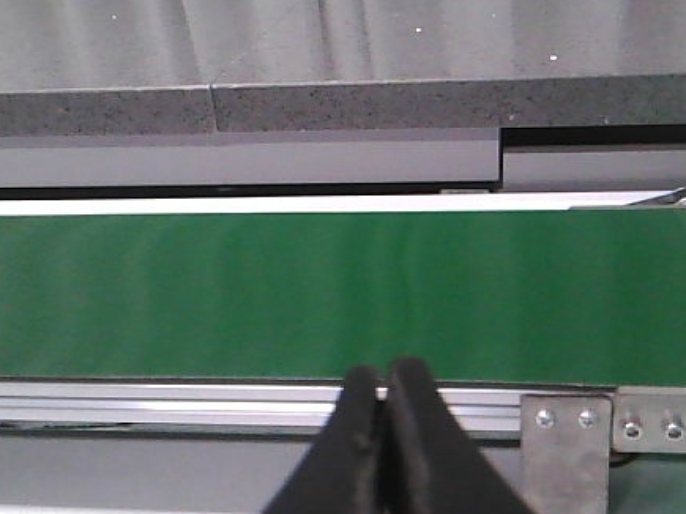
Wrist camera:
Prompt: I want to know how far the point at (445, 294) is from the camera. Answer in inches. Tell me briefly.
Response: From the viewpoint of this photo, the point at (445, 294) is 14.3 in away.

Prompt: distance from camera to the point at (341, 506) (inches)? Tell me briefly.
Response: Seen from the camera, the point at (341, 506) lies at a depth of 3.1 in.

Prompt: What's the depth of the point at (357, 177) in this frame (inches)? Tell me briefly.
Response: The point at (357, 177) sits 25.1 in from the camera.

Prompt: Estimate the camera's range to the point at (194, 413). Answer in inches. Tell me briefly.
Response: In this image, the depth of the point at (194, 413) is roughly 13.2 in.

